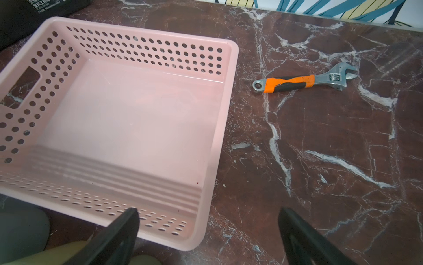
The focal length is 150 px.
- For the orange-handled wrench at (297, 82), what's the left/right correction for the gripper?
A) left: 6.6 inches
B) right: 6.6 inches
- B
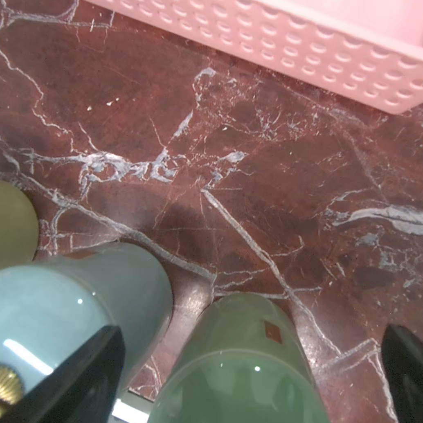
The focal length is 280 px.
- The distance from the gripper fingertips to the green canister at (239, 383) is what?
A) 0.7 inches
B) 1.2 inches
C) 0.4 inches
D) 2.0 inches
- B
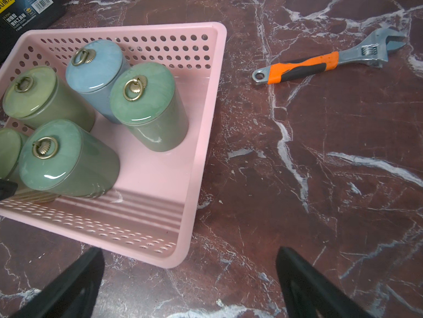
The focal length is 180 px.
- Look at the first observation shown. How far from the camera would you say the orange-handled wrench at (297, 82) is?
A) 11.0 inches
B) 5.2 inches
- A
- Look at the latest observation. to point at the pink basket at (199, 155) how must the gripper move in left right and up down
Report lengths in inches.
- right: 0.3 inches and up: 0.3 inches
